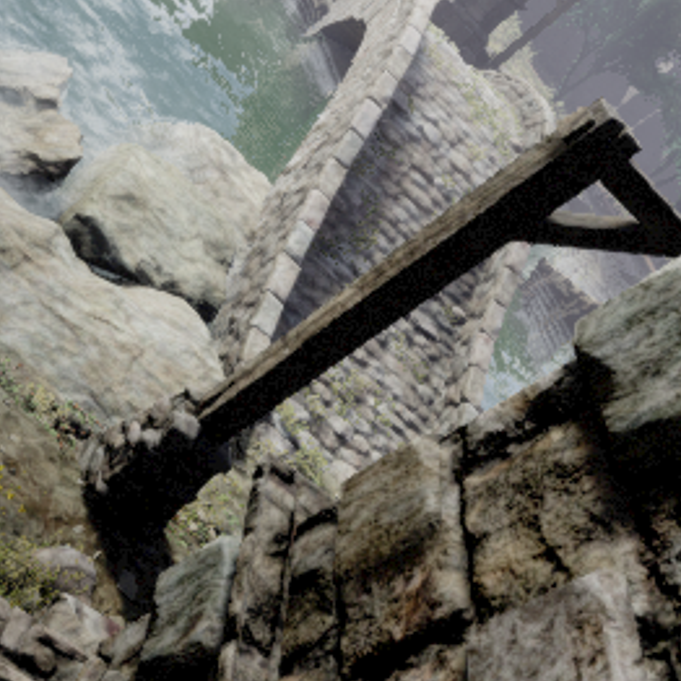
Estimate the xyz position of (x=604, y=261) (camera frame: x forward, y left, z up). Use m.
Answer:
(34.19, -10.57, 3.35)

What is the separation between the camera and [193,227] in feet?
37.6

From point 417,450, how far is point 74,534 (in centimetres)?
350

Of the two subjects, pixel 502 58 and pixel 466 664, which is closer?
pixel 466 664

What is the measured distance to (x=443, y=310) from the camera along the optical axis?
14245 mm

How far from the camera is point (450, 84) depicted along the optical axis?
635 inches

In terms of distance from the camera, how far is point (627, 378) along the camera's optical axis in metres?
2.83

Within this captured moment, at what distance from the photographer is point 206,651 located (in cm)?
374

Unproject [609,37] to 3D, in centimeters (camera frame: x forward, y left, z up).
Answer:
(3512, -1139, 1300)

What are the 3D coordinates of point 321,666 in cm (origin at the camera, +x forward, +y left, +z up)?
(322, 8, -119)

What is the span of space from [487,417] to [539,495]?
1.68 ft

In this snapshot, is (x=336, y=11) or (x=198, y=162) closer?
(x=198, y=162)

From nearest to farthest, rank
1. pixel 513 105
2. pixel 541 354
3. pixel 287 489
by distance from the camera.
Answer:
pixel 287 489 < pixel 513 105 < pixel 541 354

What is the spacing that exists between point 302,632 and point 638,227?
316 centimetres

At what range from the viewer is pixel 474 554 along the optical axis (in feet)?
9.80

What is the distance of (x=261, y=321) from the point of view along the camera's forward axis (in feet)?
34.2

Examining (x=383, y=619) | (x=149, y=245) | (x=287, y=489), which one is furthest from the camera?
(x=149, y=245)

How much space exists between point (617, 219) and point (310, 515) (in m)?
2.69

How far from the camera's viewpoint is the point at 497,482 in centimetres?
312

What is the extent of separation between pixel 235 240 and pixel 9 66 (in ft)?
13.3

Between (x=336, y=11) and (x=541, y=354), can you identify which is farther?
(x=541, y=354)

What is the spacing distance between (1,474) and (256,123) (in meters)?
14.4

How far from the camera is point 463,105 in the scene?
1618 centimetres
